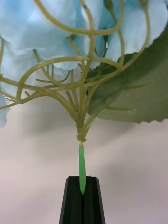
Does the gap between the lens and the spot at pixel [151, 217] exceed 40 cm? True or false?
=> false
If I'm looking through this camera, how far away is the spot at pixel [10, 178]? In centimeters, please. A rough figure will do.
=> Around 17 cm.
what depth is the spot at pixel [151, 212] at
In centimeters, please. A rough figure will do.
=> Around 17 cm.
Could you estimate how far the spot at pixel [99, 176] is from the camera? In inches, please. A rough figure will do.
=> That's 7 in.
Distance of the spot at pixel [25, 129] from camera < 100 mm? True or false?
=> false
